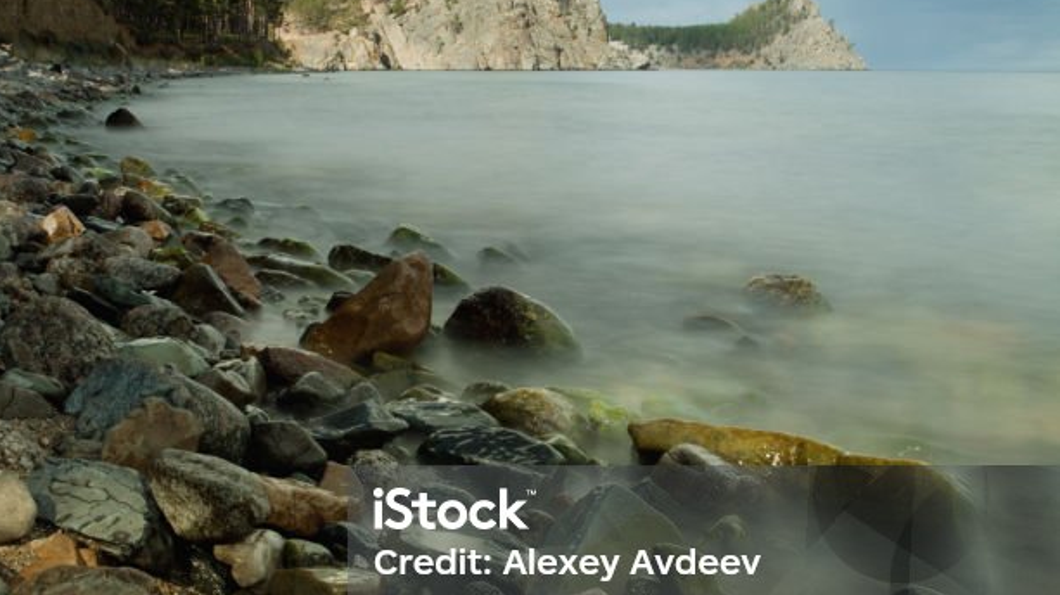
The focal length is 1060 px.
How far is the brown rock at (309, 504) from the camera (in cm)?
454.7
